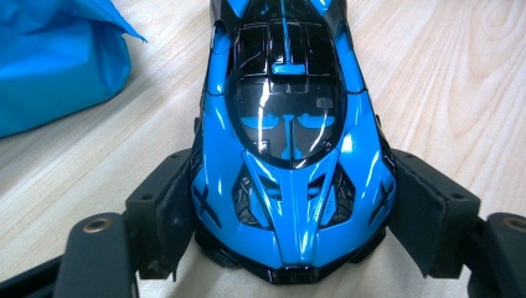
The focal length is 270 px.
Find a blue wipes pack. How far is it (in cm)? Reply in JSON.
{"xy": [66, 65], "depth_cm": 10.5}
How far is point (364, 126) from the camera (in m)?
0.09
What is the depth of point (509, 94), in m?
0.14
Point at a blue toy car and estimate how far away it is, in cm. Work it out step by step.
Location: (293, 186)
Edge pixels: (195, 141), (386, 141)
Size in the image = 386 - 195 = 191 px
Physical size ≈ 5.9 cm
Depth = focal length * physical size / size in the image = 270 * 5.9 / 191 = 8.3 cm
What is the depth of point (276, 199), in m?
0.08
